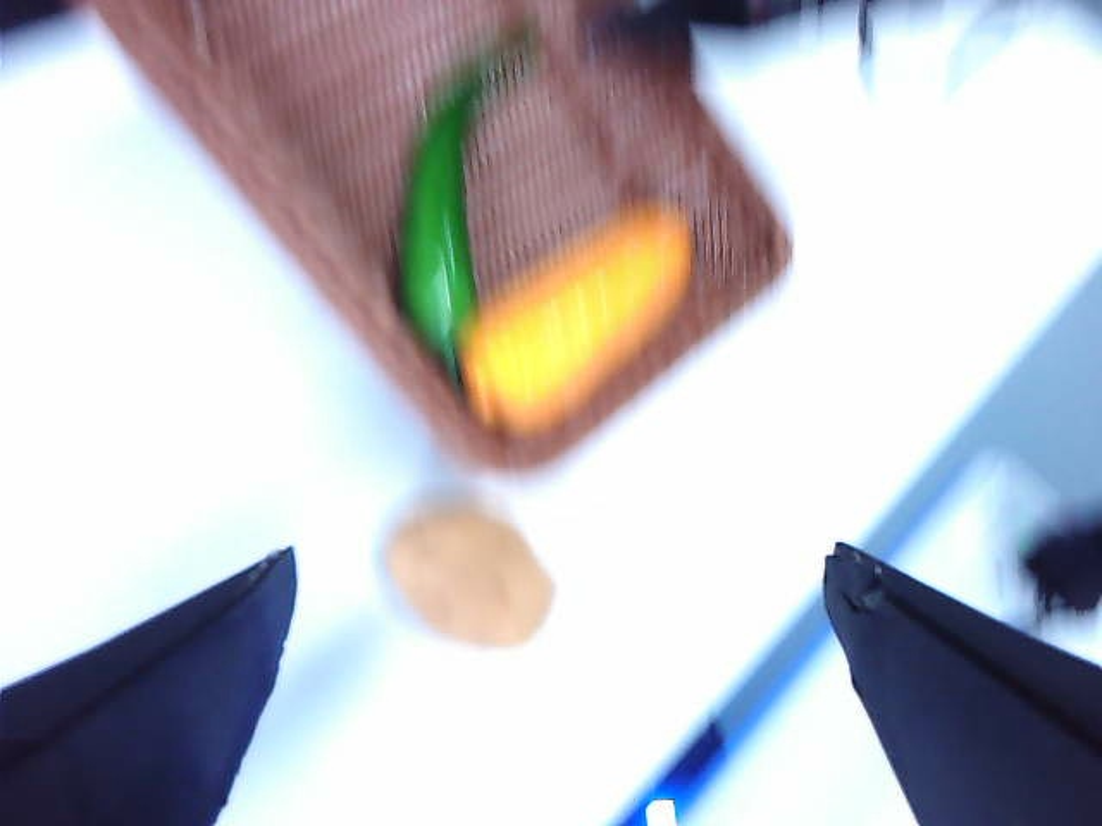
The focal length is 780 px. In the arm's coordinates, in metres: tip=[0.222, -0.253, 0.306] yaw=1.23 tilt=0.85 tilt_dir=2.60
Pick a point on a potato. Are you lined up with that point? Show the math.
Potato: at (470, 579)
Where the gripper would land if it went straight down: (442, 728)
Offset right in the image ~ 0.008 m
Offset up in the image ~ 0.067 m
Image right, in the arm's axes = (cos(yaw), sin(yaw)) = (cos(1.23), sin(1.23)) = (0.334, 0.942)
Image up, in the arm's axes = (-sin(yaw), cos(yaw)) = (-0.942, 0.334)
Move = offset right * image right + offset up * image up = 0.008 * (0.334, 0.942) + 0.067 * (-0.942, 0.334) = (-0.060, 0.030) m
New position = tip + move = (0.222, -0.253) + (-0.060, 0.030) = (0.162, -0.223) m
Distance to move = sqrt((-0.060)**2 + 0.030**2) = 0.067 m
Lined up (within 0.02 m)? 0.067 >= 0.02, so no
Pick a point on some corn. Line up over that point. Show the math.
Corn: at (579, 319)
Where the gripper would land if it went straight down: (442, 728)
Offset right in the image ~ 0.045 m
Offset up in the image ~ 0.168 m
Image right, in the arm's axes = (cos(yaw), sin(yaw)) = (cos(1.23), sin(1.23)) = (0.334, 0.942)
Image up, in the arm's axes = (-sin(yaw), cos(yaw)) = (-0.942, 0.334)
Move = offset right * image right + offset up * image up = 0.045 * (0.334, 0.942) + 0.168 * (-0.942, 0.334) = (-0.143, 0.099) m
New position = tip + move = (0.222, -0.253) + (-0.143, 0.099) = (0.079, -0.154) m
Distance to move = sqrt((-0.143)**2 + 0.099**2) = 0.174 m
Already lined up (within 0.02 m)? 0.174 >= 0.02, so no
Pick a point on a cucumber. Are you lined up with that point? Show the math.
Cucumber: at (441, 224)
Where the gripper would land if it went straight down: (442, 728)
Offset right in the image ~ -0.022 m
Offset up in the image ~ 0.208 m
Image right, in the arm's axes = (cos(yaw), sin(yaw)) = (cos(1.23), sin(1.23)) = (0.334, 0.942)
Image up, in the arm's axes = (-sin(yaw), cos(yaw)) = (-0.942, 0.334)
Move = offset right * image right + offset up * image up = -0.022 * (0.334, 0.942) + 0.208 * (-0.942, 0.334) = (-0.203, 0.049) m
New position = tip + move = (0.222, -0.253) + (-0.203, 0.049) = (0.019, -0.204) m
Distance to move = sqrt((-0.203)**2 + 0.049**2) = 0.209 m
Lined up (within 0.02 m)? 0.209 >= 0.02, so no
